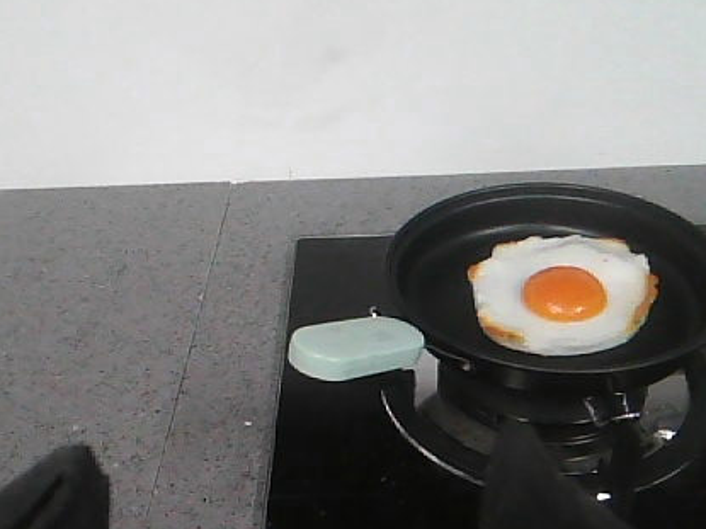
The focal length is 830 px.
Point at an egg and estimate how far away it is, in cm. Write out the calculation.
Pixel: (557, 296)
Endpoints: (474, 299), (658, 291)
Span in pixels = √((658 − 474)² + (299 − 291)²) = 184 px
Real span ≈ 9.1 cm
Distance = focal length × real span ÷ span in pixels = 830 × 9.1 ÷ 184 = 41.0 cm
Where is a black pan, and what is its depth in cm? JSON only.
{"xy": [455, 233], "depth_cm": 46.8}
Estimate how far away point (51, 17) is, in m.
0.628
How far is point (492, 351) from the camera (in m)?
0.376
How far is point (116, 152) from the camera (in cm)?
69.6
